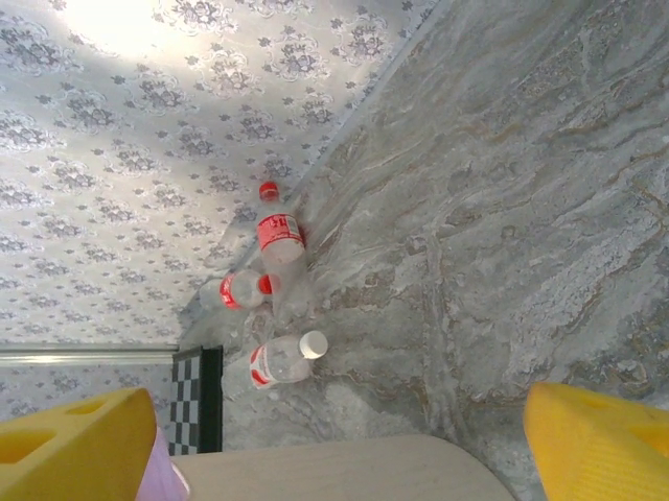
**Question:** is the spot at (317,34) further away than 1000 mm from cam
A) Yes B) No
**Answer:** B) No

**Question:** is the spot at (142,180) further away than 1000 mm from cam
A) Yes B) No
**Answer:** B) No

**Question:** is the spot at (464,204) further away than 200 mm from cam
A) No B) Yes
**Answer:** B) Yes

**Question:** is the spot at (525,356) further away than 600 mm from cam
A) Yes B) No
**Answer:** B) No

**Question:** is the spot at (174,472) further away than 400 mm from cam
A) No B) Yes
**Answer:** A) No

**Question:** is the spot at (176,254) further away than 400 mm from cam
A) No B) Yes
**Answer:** B) Yes

